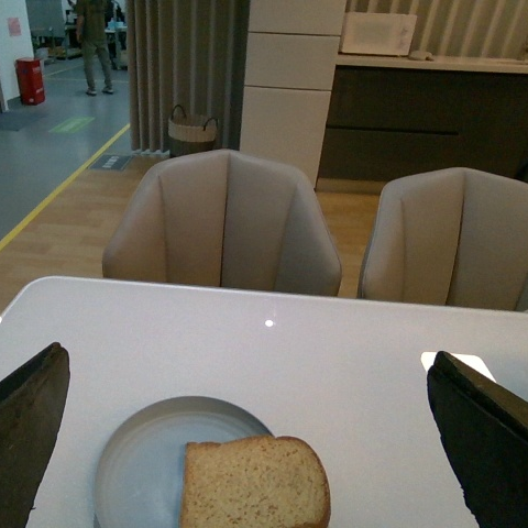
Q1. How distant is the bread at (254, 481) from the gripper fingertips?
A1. 13.9 in

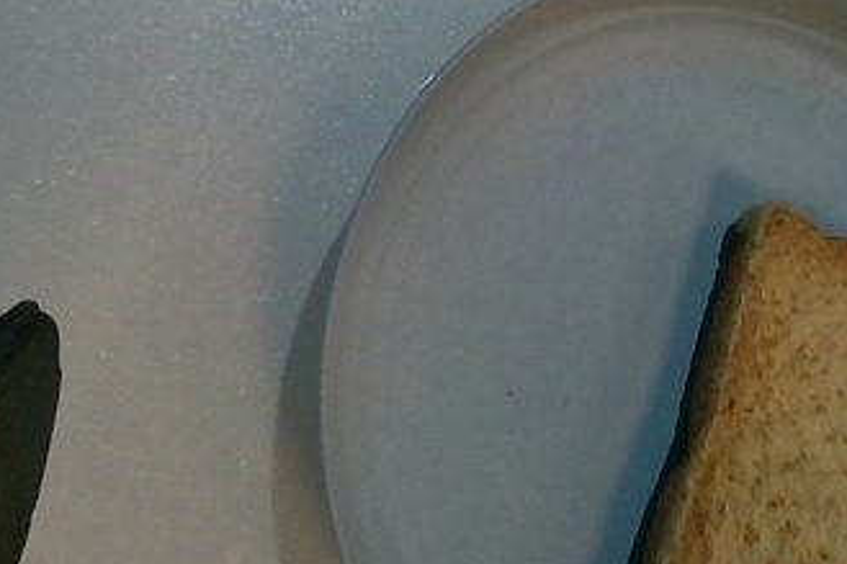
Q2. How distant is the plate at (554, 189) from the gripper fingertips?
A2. 5.3 in

